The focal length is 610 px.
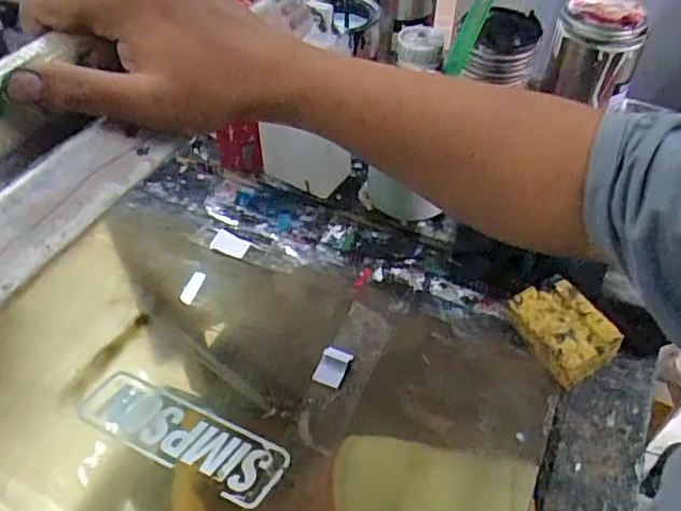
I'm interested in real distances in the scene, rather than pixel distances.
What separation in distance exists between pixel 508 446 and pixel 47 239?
43.7cm

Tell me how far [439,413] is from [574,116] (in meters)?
0.302

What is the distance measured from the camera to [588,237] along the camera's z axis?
389mm

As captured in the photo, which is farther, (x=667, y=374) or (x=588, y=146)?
(x=667, y=374)

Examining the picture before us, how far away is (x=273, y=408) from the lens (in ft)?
1.817

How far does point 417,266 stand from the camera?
0.680 metres

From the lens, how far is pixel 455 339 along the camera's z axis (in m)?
0.613

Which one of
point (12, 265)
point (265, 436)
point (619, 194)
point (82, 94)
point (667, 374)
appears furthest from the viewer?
point (667, 374)

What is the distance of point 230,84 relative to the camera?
339 millimetres

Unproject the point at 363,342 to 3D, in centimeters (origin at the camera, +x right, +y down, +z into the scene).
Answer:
(2.3, 8.7, 60.6)

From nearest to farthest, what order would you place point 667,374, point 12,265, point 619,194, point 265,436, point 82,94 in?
point 12,265, point 82,94, point 619,194, point 265,436, point 667,374

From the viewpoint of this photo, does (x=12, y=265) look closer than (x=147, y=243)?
Yes

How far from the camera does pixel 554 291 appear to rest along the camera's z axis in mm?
607

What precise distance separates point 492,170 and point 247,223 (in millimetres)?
408

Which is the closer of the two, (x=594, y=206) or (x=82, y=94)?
(x=82, y=94)

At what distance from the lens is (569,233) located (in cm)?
38.8

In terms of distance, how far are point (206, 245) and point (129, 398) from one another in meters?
0.207

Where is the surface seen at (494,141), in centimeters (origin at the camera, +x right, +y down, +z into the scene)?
(9.2, -6.8, 36.5)

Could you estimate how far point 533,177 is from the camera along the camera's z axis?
369 millimetres

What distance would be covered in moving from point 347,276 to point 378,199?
108mm

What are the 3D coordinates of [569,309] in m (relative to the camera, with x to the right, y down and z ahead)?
(0.225, 0.053, 0.596)

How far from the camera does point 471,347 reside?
1.976 feet

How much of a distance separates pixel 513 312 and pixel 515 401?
8.7cm
